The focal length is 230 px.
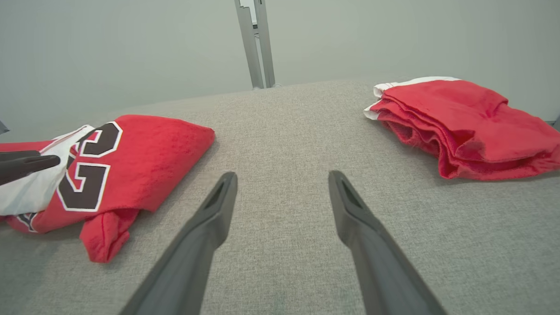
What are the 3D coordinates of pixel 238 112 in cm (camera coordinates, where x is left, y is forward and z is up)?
(6.7, 36.8, 7.2)

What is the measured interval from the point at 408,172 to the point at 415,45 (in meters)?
0.652

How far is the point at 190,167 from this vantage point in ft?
0.827

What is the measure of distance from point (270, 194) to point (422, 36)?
29.37 inches

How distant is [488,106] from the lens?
0.276 m

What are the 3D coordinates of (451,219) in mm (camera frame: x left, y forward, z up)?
(-147, 196, -53)

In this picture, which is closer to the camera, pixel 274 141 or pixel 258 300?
pixel 258 300

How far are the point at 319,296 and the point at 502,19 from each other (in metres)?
0.941

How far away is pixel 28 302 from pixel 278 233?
0.226 metres

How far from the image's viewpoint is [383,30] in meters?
0.675

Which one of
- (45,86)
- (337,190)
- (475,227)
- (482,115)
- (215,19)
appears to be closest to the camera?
(337,190)

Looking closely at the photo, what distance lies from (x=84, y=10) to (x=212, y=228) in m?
0.854

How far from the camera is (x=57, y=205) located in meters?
0.191

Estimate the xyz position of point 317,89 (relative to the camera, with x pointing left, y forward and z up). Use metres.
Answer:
(-0.067, 0.417, 0.123)

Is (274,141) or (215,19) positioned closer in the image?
(274,141)

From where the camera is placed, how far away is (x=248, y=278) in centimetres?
17.7

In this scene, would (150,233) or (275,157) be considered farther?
(275,157)

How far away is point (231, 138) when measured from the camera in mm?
309

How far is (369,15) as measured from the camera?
64.7cm

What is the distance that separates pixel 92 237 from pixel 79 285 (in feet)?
0.163

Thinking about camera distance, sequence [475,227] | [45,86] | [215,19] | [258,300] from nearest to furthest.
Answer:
[258,300], [475,227], [215,19], [45,86]

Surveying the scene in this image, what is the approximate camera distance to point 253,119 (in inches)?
13.55

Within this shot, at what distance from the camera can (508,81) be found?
2.505 ft
